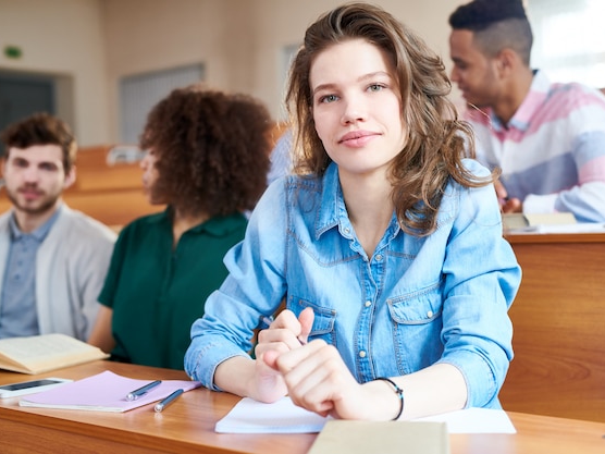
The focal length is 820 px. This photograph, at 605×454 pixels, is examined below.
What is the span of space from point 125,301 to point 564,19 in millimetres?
1726

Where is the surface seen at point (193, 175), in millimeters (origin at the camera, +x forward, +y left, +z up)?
(2069, 275, 129)

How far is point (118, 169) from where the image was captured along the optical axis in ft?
15.7

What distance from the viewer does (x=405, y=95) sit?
51.0 inches

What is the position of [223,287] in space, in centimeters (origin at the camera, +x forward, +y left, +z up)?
(143, 14, -11)

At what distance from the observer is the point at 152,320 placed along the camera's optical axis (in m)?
2.04

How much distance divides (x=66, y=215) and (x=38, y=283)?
0.88ft

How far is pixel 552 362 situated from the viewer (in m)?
1.71

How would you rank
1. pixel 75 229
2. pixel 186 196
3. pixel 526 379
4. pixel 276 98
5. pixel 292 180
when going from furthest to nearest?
pixel 276 98
pixel 75 229
pixel 186 196
pixel 526 379
pixel 292 180

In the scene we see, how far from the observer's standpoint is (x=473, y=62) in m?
2.63

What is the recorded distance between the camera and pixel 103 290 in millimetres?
2185

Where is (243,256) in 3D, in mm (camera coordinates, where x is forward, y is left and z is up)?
(1425, 103, -51)

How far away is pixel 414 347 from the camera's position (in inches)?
50.2

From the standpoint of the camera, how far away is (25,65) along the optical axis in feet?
28.9

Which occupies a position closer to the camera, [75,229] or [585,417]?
[585,417]

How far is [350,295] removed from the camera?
4.28 ft

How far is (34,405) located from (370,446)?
23.1 inches

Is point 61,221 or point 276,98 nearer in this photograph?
point 61,221

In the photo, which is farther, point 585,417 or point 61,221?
point 61,221

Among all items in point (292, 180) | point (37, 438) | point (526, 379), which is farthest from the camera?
point (526, 379)

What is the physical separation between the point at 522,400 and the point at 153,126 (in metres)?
1.15

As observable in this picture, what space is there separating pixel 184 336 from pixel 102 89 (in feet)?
25.9

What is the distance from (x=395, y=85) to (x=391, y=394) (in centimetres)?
51
